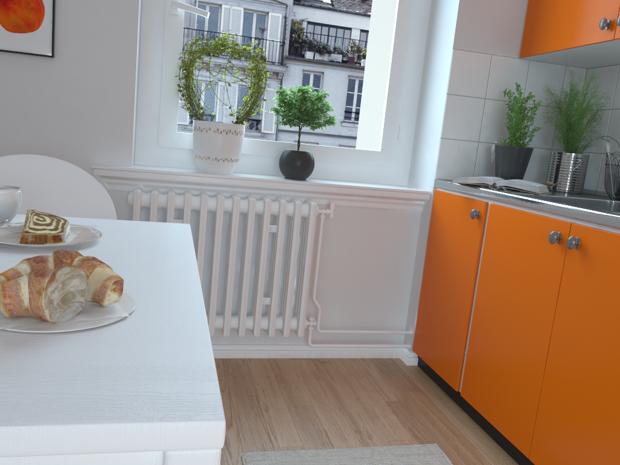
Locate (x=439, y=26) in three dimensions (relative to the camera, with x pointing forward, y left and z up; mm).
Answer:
(2393, -648, 893)

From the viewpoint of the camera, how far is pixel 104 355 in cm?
49

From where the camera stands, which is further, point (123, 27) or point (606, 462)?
point (123, 27)

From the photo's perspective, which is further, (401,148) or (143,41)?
(401,148)

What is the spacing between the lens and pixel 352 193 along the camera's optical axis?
7.58ft

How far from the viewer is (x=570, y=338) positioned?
60.0 inches

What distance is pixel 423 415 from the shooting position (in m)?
2.02

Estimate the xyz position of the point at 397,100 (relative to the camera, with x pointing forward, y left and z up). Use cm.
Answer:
(250, -48, 59)

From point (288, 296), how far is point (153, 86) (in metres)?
1.06

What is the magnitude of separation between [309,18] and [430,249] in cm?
115

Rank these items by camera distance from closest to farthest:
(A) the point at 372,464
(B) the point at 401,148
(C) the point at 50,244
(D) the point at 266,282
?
(C) the point at 50,244
(A) the point at 372,464
(D) the point at 266,282
(B) the point at 401,148

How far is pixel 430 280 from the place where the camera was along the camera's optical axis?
2.34m

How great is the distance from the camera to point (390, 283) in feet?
8.17

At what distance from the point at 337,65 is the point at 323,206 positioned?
0.65 metres

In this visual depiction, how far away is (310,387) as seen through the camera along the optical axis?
2.16 m

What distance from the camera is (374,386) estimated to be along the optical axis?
7.29ft

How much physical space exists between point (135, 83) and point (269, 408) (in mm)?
1352

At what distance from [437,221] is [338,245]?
1.44 feet

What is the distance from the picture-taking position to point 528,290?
171 cm

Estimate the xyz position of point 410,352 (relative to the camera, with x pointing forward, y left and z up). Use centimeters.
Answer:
(248, -54, -58)

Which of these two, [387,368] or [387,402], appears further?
[387,368]

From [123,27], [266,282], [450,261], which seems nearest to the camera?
[123,27]

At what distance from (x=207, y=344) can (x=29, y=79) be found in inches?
73.2
